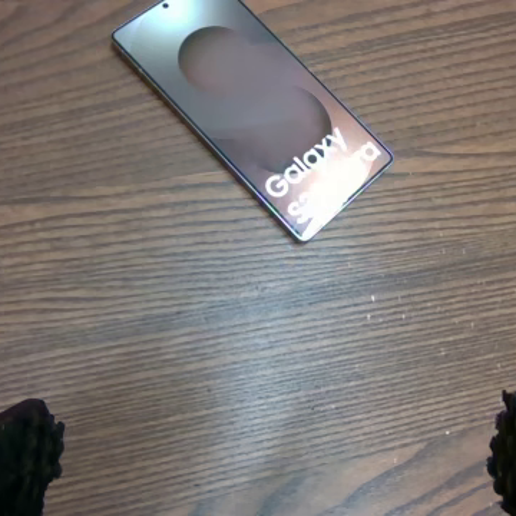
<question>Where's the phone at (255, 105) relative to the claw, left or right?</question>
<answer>left</answer>
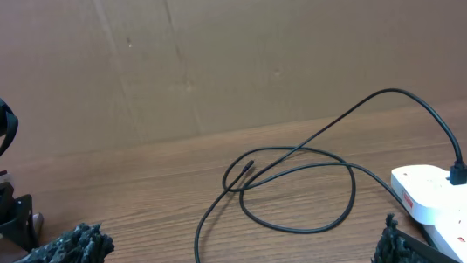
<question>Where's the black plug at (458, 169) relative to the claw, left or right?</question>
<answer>right</answer>
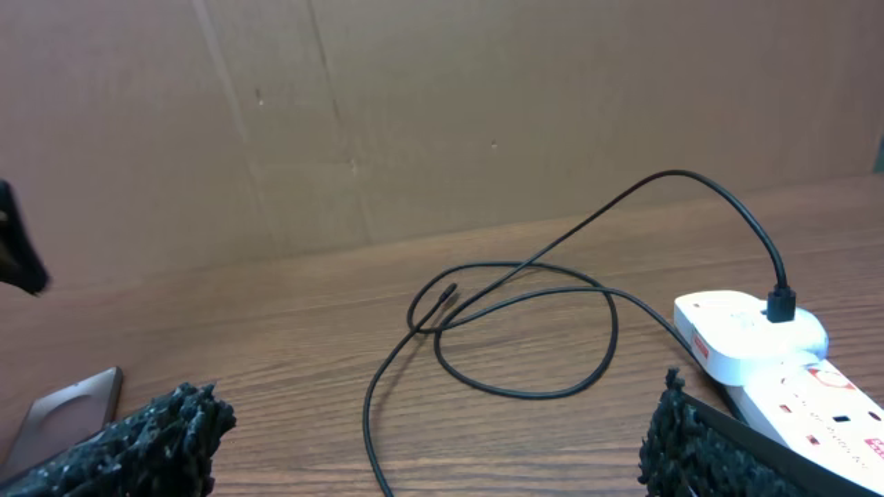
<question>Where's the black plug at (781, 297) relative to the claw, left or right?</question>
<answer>right</answer>
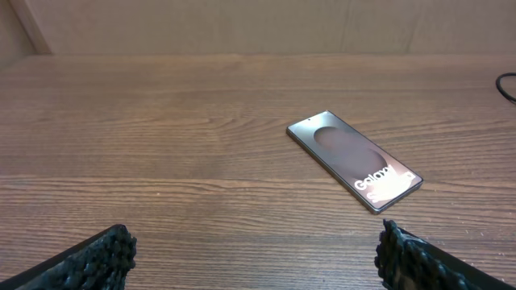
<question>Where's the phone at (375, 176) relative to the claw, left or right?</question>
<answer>right</answer>
